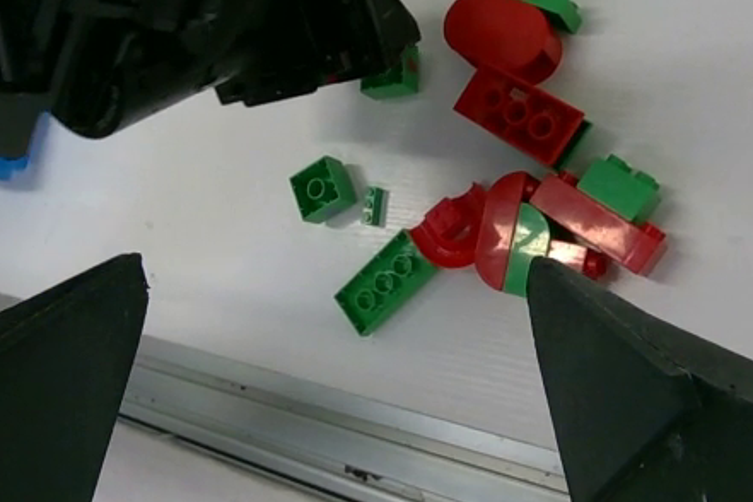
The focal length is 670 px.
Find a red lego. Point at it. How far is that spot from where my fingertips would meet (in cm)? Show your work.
Where the fingertips would meet: pixel (333, 272), depth: about 14.9 cm
Red lego: pixel (636, 246), depth: about 31.3 cm
Ahead = object depth - fingertip depth = 31.3 - 14.9 = 16.4 cm
Right of the fingertips: about 13.5 cm
Down from the fingertips: about 0.9 cm
Straight-line distance = sqrt(ahead^2 + right^2 + down^2) = sqrt(16.4^2 + 13.5^2 + 0.9^2) = 21.3 cm
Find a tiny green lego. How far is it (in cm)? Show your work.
Position in the image: (396, 272)
Edge pixels: (350, 319), (419, 251)
Size in the image = sqrt((419 - 350)^2 + (319 - 251)^2) = 97 px
Actual size: about 6.1 cm
Depth = focal length * actual size / size in the image = 670 * 6.1 / 97 = 42.1 cm
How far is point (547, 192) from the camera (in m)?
0.336
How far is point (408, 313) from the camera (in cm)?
40.0
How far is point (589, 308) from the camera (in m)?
0.110
